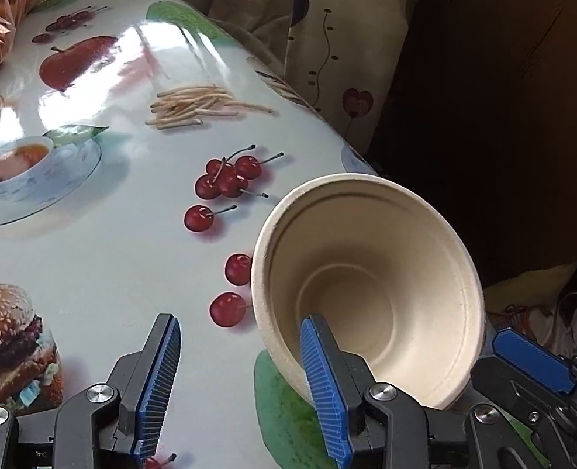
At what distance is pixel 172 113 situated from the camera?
241 mm

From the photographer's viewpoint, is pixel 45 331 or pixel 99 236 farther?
pixel 99 236

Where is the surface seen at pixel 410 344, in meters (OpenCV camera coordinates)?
(0.073, 0.064, 0.198)

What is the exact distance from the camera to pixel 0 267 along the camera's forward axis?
0.485 ft

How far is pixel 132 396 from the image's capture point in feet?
0.241

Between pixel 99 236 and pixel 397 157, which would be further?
pixel 397 157

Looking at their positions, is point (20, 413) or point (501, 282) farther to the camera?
point (501, 282)

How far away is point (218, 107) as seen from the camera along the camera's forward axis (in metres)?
0.255

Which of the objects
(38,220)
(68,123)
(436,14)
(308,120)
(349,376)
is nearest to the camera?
(349,376)

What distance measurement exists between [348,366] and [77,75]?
11.22 inches

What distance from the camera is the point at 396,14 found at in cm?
36.5

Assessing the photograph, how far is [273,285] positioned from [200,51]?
0.232 m

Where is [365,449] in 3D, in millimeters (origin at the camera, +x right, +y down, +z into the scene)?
(18, 45, 65)

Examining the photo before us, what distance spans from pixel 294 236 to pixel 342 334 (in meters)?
0.065

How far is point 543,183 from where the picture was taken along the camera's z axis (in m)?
0.679

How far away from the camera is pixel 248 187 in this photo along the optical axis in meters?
0.230

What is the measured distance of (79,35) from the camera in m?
0.258

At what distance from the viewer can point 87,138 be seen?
0.209m

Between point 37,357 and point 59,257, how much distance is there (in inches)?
2.24

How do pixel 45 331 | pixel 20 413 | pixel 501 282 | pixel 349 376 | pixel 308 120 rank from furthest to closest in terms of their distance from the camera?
pixel 501 282 > pixel 308 120 > pixel 45 331 > pixel 20 413 > pixel 349 376

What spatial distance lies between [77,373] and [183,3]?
374 mm

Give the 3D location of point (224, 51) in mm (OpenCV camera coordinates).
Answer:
(-54, -166, 292)

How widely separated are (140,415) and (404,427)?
0.059 meters
